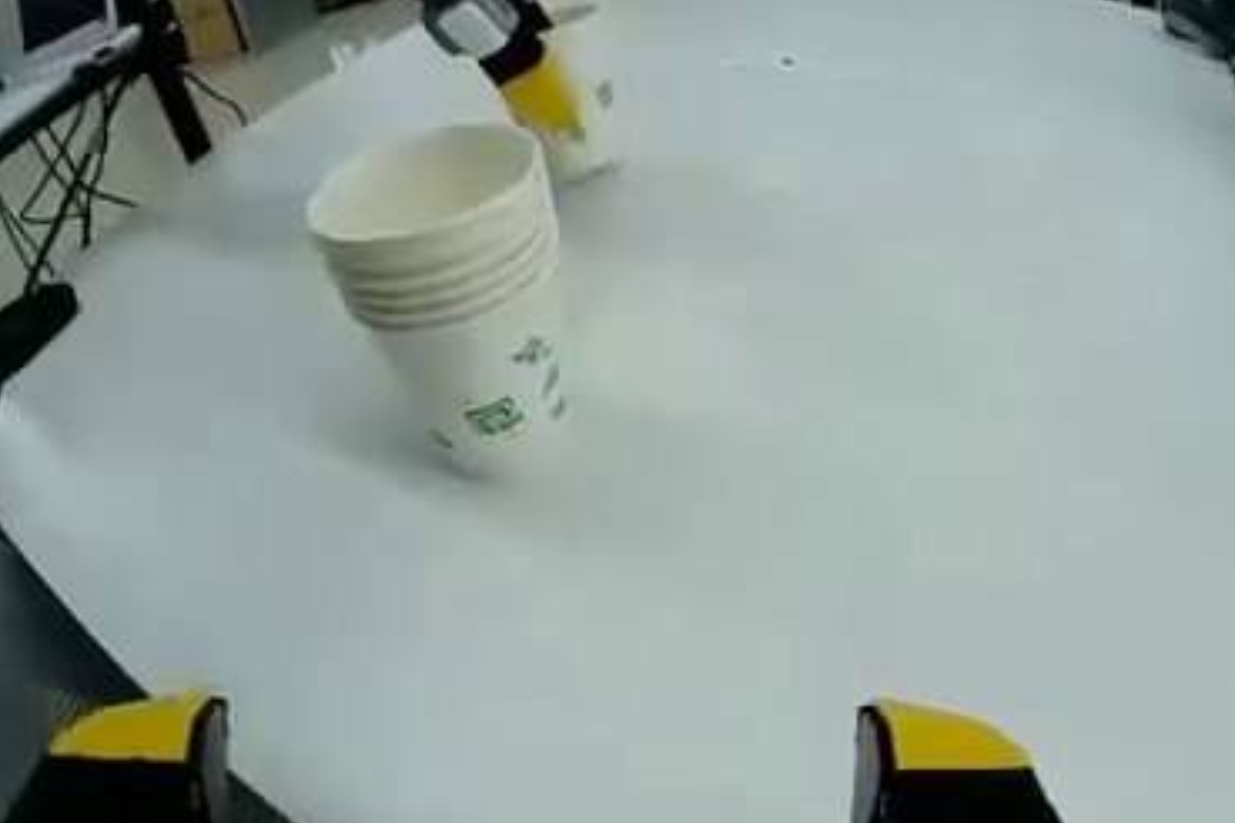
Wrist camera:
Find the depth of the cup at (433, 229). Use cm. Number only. 18.4
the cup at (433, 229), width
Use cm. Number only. 6.2
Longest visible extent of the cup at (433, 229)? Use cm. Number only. 12.3
